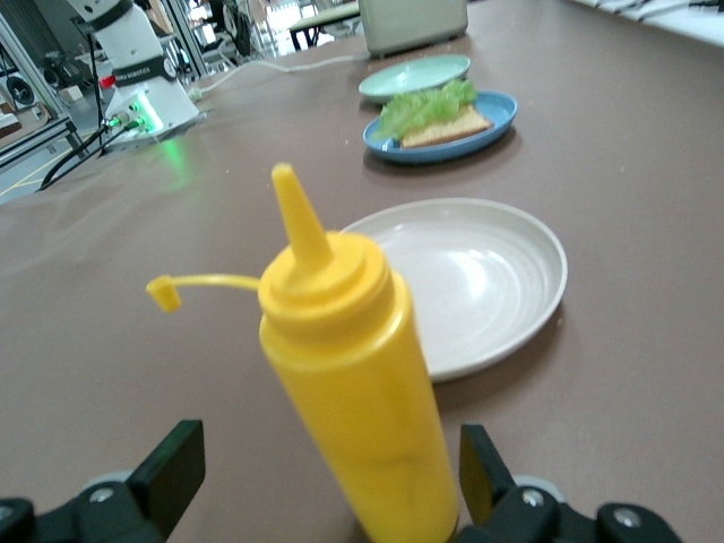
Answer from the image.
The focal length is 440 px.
> Alignment to the yellow mustard bottle at pixel [337, 334], two components please: lateral and vertical. Use centimetres. A rough figure will do. Spell it out.
Zero centimetres right, five centimetres up
